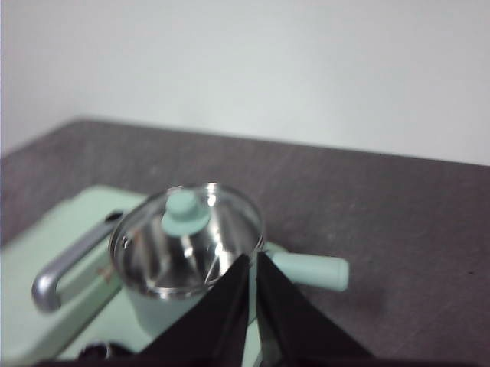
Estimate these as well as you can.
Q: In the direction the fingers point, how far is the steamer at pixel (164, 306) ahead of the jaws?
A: Approx. 14.3 centimetres
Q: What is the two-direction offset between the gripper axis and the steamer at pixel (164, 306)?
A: 7.7 centimetres left; 14.3 centimetres down
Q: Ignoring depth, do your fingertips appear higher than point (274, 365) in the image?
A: Yes
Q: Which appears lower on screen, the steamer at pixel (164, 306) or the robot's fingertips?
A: The steamer at pixel (164, 306)
